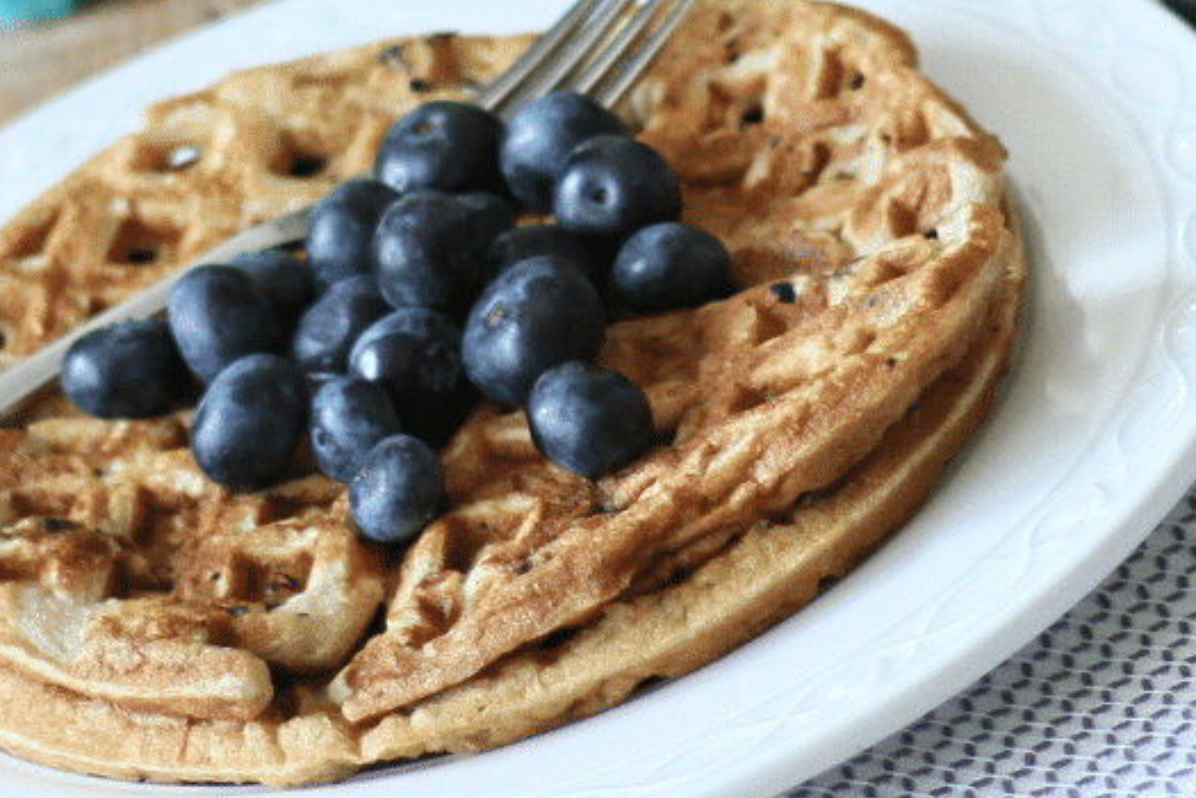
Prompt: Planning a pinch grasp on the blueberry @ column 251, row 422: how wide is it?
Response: about 1.8 cm

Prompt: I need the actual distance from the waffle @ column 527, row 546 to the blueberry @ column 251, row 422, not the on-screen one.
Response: about 4.2 cm

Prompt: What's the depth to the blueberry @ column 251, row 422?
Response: about 47.0 cm

